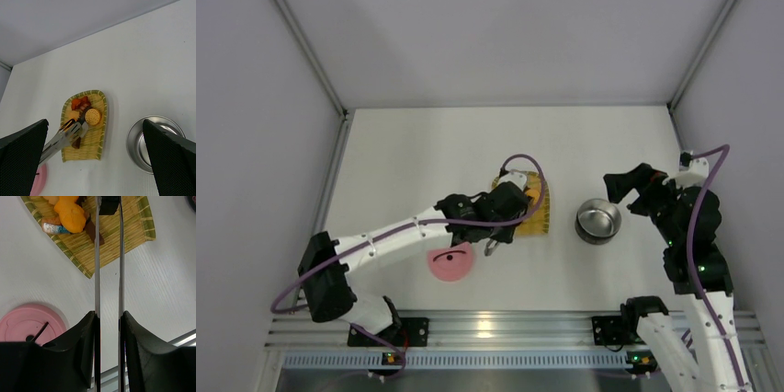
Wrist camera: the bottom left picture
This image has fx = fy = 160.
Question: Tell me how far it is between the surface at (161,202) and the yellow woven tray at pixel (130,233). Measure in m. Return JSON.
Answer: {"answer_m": 0.084}

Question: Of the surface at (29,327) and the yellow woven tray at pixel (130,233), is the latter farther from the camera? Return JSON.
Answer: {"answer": false}

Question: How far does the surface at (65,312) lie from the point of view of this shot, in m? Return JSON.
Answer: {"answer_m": 0.300}

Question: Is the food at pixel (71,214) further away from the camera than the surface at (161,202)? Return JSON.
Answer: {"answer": false}

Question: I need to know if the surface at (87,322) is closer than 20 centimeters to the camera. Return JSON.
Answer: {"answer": true}

